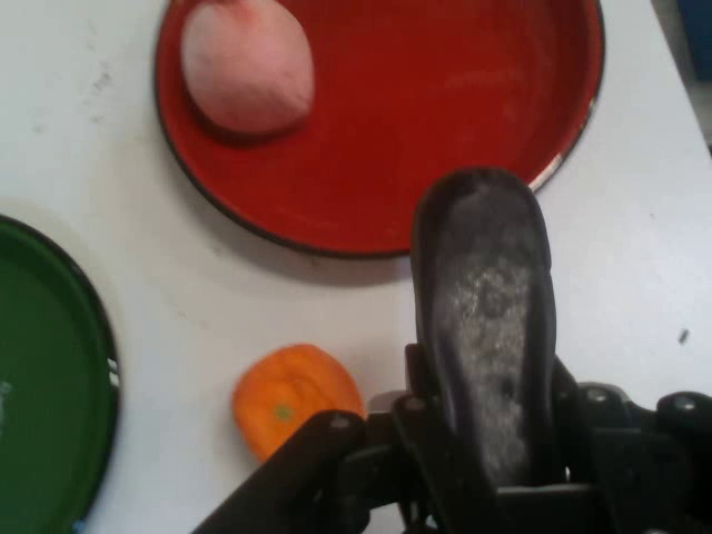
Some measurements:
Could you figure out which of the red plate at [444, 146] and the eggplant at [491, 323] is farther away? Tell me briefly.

That's the red plate.

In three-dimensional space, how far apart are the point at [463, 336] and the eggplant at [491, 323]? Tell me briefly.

roughly 0.8 cm

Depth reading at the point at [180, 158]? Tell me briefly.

The camera is 34.9 cm from the point at [180, 158].

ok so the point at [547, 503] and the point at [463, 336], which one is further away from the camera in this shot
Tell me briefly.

That's the point at [463, 336].

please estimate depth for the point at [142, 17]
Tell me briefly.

Estimated at 41.2 cm.

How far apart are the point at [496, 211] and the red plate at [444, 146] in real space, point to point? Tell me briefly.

Looks like 20.8 cm.

